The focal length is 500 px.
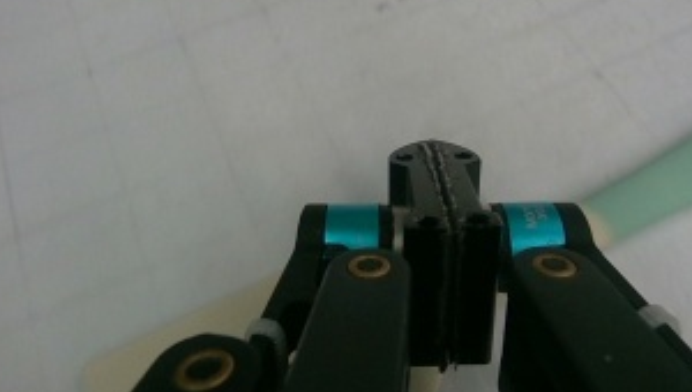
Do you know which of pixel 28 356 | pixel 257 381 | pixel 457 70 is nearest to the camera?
pixel 257 381

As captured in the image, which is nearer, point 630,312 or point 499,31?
point 630,312

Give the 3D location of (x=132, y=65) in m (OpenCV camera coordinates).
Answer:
(-0.056, -0.035, 0.134)

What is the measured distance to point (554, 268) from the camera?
7.0 cm

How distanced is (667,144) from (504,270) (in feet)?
0.231

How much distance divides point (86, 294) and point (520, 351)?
0.089m

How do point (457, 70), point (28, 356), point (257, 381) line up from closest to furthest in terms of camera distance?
1. point (257, 381)
2. point (28, 356)
3. point (457, 70)

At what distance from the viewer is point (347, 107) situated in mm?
125

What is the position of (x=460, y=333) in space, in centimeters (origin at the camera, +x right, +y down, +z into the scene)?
(1.8, 2.2, 8.0)

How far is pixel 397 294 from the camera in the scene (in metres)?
0.065

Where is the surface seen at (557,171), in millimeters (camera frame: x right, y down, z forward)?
(50, -6, 115)

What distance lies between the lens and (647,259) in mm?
107

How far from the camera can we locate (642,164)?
0.116 meters

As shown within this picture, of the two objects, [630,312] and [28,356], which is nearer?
[630,312]

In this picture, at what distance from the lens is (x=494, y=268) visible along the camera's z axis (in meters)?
0.077

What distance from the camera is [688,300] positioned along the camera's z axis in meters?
0.103

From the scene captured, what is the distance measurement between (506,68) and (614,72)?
28 millimetres

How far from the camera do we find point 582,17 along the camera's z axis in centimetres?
13.2

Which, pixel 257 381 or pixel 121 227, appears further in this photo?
pixel 121 227

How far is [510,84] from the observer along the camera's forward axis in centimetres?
12.5

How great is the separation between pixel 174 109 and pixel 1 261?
5.0 cm

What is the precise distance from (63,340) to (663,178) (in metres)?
0.137

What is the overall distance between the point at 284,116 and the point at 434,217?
0.060 m
